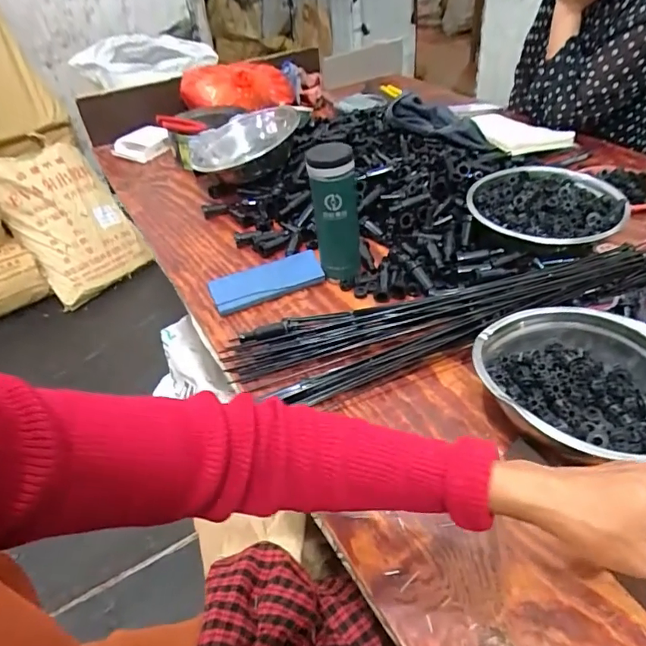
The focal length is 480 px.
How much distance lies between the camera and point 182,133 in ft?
3.967

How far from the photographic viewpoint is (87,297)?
7.830 ft

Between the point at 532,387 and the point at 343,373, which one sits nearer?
the point at 532,387

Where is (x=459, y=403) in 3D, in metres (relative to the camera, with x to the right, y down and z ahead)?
(0.154, 0.091, 0.527)

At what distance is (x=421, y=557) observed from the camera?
403 millimetres

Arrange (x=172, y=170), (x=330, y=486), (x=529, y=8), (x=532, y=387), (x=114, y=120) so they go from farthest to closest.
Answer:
(x=529, y=8) → (x=114, y=120) → (x=172, y=170) → (x=532, y=387) → (x=330, y=486)

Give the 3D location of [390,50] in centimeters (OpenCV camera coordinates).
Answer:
(21.5, -85.5, 154.9)

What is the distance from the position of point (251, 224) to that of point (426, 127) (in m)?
0.393

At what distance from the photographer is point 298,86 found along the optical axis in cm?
142.0

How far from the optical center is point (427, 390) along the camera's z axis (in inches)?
21.56

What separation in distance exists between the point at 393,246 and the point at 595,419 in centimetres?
41.3

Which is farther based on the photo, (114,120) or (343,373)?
(114,120)

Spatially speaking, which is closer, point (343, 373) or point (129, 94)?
point (343, 373)

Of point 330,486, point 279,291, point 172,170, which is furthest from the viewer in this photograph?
point 172,170

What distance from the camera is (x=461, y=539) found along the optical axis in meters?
0.411

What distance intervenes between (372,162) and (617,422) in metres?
0.632

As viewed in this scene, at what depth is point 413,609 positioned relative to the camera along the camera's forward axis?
0.373m

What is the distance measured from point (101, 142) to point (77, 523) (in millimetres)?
1258

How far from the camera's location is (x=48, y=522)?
0.296m

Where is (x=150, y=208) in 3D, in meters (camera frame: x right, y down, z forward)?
(-0.354, -0.234, 1.032)

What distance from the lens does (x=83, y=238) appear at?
2.409 m

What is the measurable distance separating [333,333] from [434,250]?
0.222 m

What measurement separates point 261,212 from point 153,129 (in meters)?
0.529
